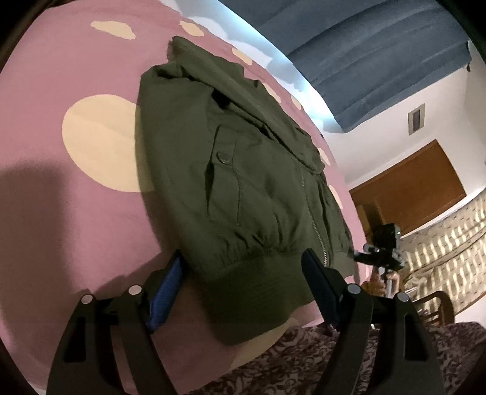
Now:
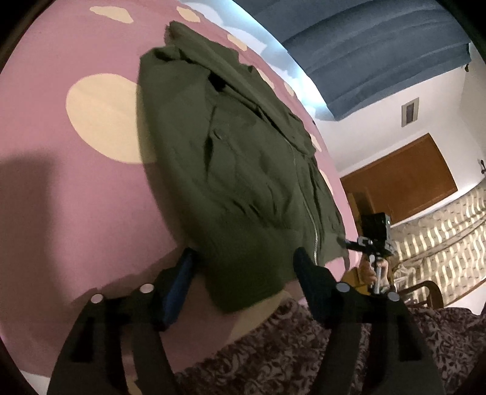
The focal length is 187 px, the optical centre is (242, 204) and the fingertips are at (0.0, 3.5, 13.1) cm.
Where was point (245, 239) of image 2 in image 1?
[247, 271]
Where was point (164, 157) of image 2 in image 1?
[162, 185]
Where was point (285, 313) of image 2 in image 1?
[291, 340]
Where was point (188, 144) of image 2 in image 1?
[189, 170]
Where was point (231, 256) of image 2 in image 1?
[233, 286]
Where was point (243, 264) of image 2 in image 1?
[245, 297]
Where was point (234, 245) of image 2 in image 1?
[236, 278]
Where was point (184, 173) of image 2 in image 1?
[183, 204]
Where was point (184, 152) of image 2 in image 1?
[184, 179]
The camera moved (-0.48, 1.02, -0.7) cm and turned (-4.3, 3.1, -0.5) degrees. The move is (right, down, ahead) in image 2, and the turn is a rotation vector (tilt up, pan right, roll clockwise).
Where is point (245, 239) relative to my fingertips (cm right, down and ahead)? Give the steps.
Match in image 1: (247, 271)
Lens distortion: too large to triangulate
Depth by eye ≈ 13.3 cm
Right of the camera = (x − centre x) × depth / focal length = (245 − 242) × 13.3 / 187 = 0.2 cm
Down from the camera = (y − centre y) × depth / focal length = (239 − 204) × 13.3 / 187 = 2.5 cm
From the fingertips = (right, down, depth) − fingertips = (0.2, 2.5, 13.3) − (0.0, 3.5, 13.1) = (0.2, -1.0, 0.2) cm
If I closed now, would that point be between the fingertips? yes
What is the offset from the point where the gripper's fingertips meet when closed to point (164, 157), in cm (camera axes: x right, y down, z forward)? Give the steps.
Match in image 1: (162, 185)
Lens distortion: too large to triangulate
Depth by eye ≈ 11.4 cm
Right of the camera ≈ -5.2 cm
Down from the camera ≈ -3.1 cm
From the fingertips = (right, down, depth) − fingertips = (-5.2, -3.1, 11.4) − (0.0, 3.5, 13.1) = (-5.2, -6.6, -1.7) cm
If I closed now, would that point be between the fingertips? no
